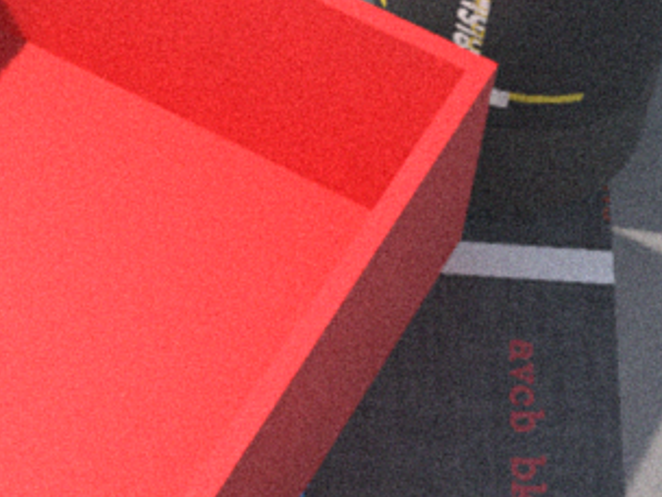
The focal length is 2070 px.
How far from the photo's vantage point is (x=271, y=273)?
1.942 ft

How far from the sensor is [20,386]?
56.7cm

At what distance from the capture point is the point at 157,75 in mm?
609

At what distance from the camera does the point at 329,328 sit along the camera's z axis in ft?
1.622

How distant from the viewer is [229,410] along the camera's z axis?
22.31 inches

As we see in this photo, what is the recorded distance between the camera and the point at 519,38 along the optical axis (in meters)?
0.546

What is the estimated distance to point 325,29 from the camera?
0.552 metres
